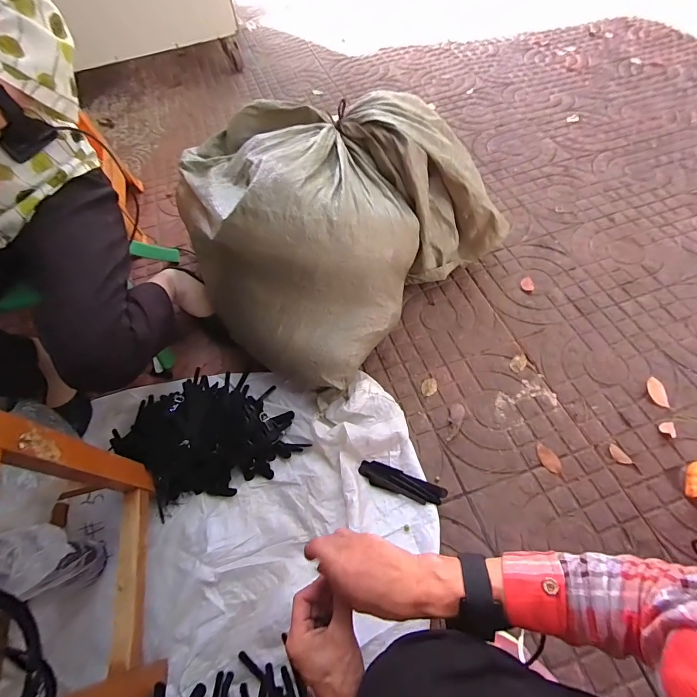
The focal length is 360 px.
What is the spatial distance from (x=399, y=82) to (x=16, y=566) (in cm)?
174.4

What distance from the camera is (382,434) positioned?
0.66 meters

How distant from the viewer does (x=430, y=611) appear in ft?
1.04

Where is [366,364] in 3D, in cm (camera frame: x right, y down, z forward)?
(4.0, 3.5, 79.2)

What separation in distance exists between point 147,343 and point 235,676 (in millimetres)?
531

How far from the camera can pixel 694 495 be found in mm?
584

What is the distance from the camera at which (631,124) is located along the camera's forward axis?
1172 millimetres

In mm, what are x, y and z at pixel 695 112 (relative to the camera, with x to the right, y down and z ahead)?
(1141, -776, 1190)

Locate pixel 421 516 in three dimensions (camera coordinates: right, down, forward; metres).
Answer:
(0.122, 0.280, 0.601)

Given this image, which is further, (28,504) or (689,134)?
(689,134)

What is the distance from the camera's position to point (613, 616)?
11.04 inches

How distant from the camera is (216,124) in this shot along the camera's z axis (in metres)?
1.43

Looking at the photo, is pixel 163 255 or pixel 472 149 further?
pixel 472 149

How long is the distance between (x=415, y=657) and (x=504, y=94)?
5.364ft

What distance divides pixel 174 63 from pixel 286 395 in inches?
75.08

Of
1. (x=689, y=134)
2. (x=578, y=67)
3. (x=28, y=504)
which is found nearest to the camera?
(x=28, y=504)

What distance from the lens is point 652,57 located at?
1.42 meters

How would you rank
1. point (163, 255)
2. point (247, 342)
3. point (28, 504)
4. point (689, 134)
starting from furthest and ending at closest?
1. point (689, 134)
2. point (163, 255)
3. point (247, 342)
4. point (28, 504)

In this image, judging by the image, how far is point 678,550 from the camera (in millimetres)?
560

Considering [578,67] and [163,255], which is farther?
[578,67]

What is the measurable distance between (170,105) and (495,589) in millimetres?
1980

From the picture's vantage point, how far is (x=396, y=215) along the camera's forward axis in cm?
66.9

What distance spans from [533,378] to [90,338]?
31.63 inches
